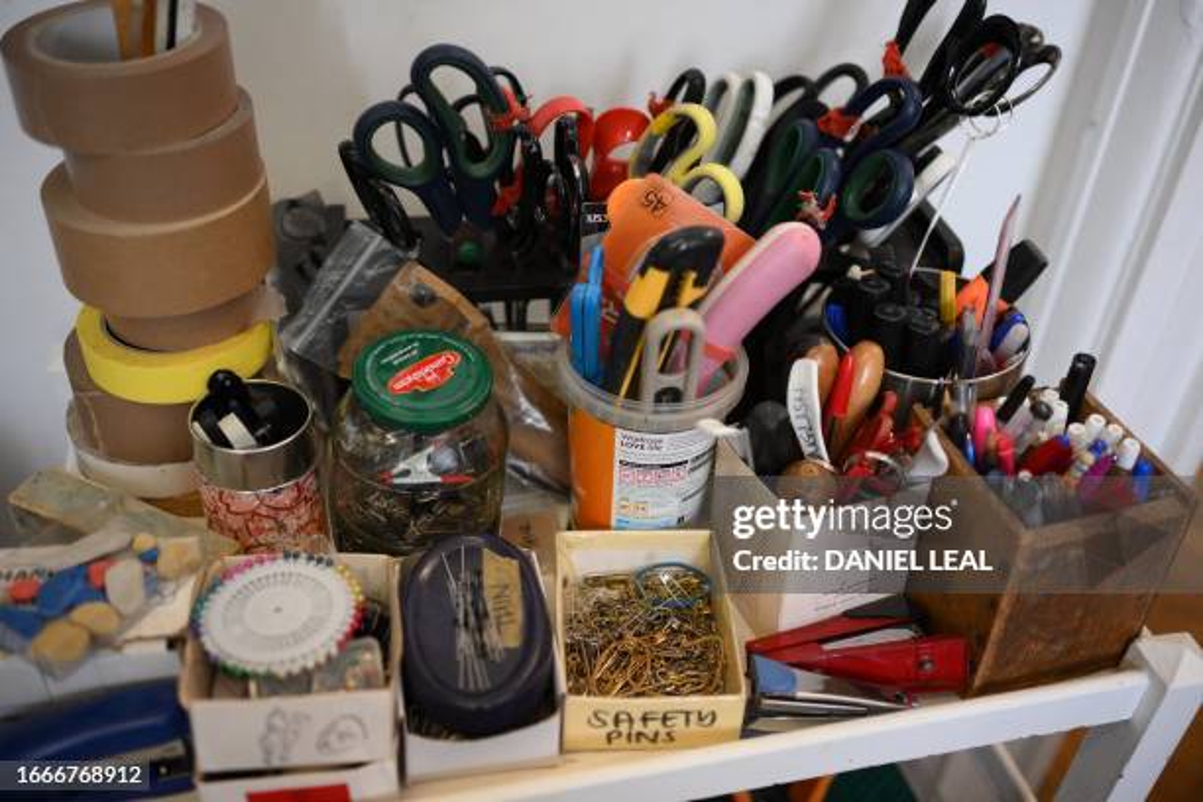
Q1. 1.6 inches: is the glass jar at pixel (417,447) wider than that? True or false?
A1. true

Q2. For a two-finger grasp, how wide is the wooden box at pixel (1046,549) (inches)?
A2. 5.8

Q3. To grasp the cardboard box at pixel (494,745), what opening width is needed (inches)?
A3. 3.5

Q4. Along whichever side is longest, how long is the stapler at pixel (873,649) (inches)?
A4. 4.8

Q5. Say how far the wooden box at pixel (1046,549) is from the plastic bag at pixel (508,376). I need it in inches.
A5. 12.6

